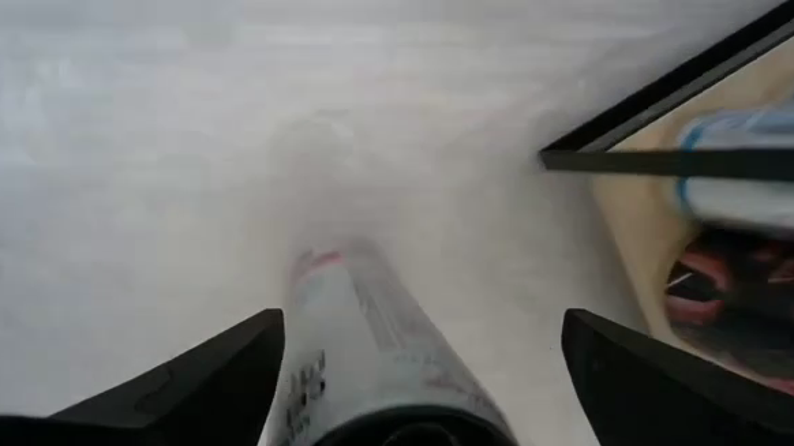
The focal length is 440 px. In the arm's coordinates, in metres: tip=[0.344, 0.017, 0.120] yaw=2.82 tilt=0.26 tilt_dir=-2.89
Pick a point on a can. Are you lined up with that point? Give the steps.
Can: at (389, 423)
Going straight down, the gripper lands at: (419, 326)
Offset right in the image ≈ -0.015 m
Offset up in the image ≈ -0.005 m
Image right, in the arm's axes = (cos(yaw), sin(yaw)) = (cos(2.82), sin(2.82)) = (-0.949, 0.316)
Image up, in the arm's axes = (-sin(yaw), cos(yaw)) = (-0.316, -0.949)
Move = offset right · image right + offset up · image up = -0.015 · (-0.949, 0.316) + (-0.005) · (-0.316, -0.949) = (0.016, 0.000) m
Target = tip + move = (0.344, 0.017) + (0.016, 0.000) = (0.360, 0.017) m
Length of the move = √(0.016² + 0.000²) = 0.016 m
Lined up (within 0.02 m)? 0.016 < 0.02, so yes
